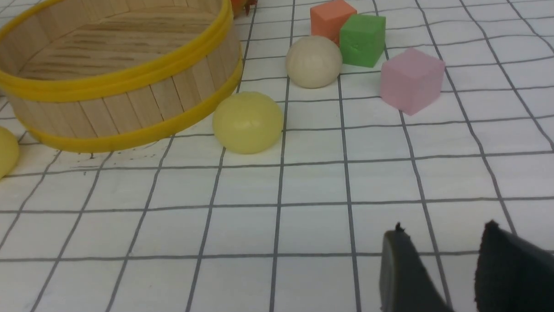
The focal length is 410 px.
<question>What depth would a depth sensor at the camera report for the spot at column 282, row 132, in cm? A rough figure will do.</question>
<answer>34 centimetres</answer>
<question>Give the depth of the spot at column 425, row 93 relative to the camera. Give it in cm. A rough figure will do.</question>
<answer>33 centimetres</answer>
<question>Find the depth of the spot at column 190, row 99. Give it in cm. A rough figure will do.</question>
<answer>35 centimetres</answer>
